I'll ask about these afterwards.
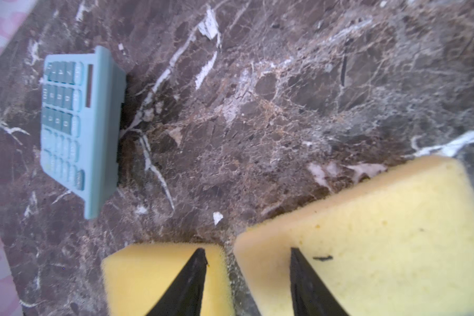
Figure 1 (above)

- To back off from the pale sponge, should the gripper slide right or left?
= right
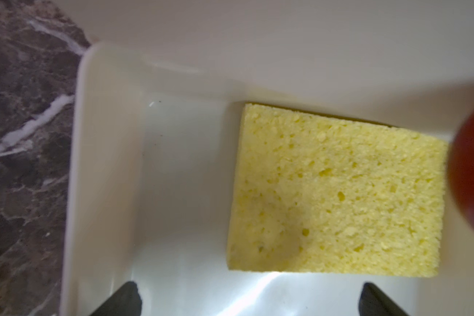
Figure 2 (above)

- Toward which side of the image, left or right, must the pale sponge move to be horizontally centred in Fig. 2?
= left
